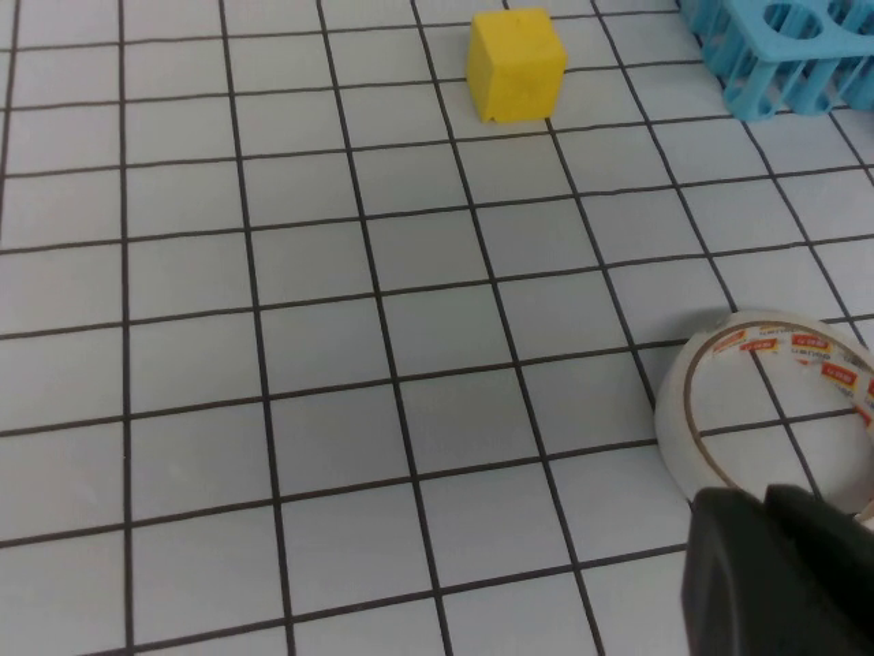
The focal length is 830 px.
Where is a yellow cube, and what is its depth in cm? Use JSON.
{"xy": [516, 58], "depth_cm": 40.2}
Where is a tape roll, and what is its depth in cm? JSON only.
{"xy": [814, 345], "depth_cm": 35.6}
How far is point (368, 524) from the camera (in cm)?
30.3
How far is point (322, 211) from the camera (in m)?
0.385
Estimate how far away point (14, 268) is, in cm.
35.0
